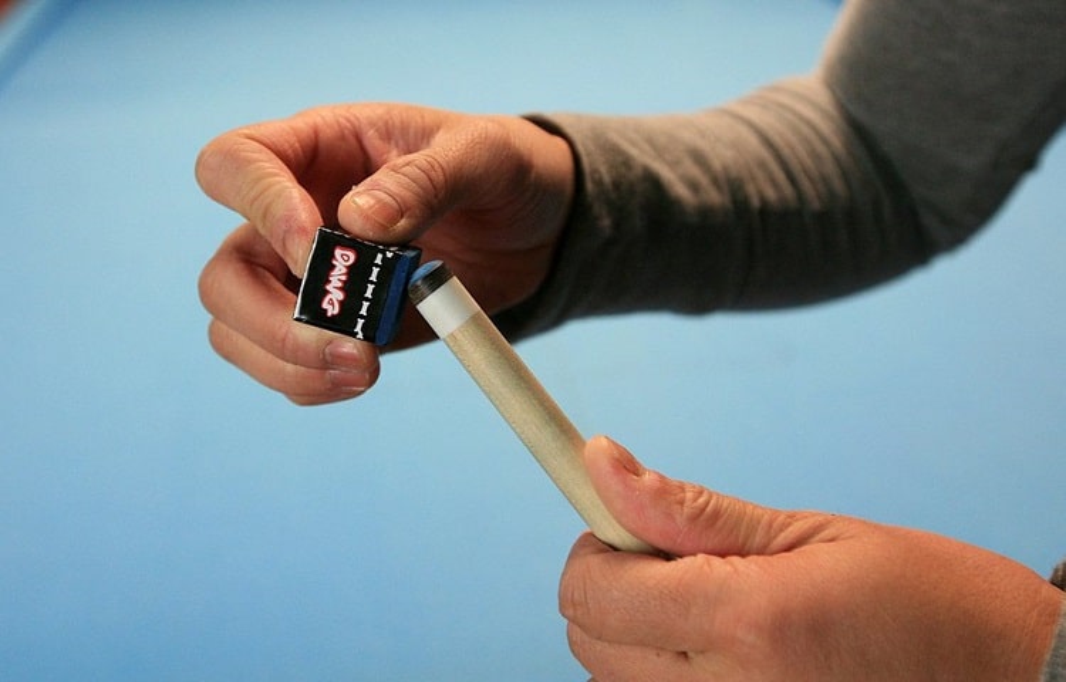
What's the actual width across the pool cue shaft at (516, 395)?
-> 1.3 centimeters
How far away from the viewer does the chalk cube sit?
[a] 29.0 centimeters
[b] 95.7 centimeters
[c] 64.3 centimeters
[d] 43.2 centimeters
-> d
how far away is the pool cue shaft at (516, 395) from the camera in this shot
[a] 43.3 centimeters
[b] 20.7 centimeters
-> a
